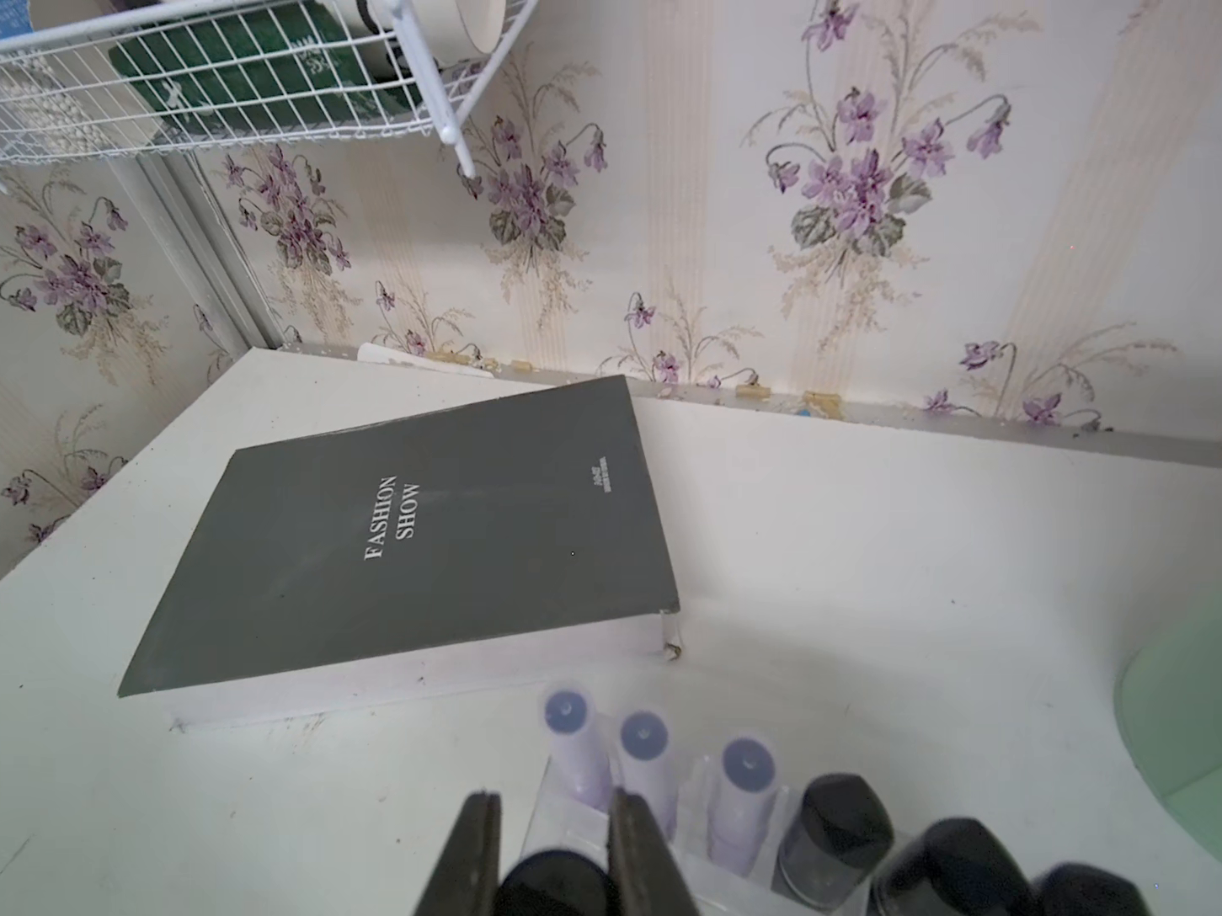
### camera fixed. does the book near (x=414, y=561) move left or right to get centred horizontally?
right

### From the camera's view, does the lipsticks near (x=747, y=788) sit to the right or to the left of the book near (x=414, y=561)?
right

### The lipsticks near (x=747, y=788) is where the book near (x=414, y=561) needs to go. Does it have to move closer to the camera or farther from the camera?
closer

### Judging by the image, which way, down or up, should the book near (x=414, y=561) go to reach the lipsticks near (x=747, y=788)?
down

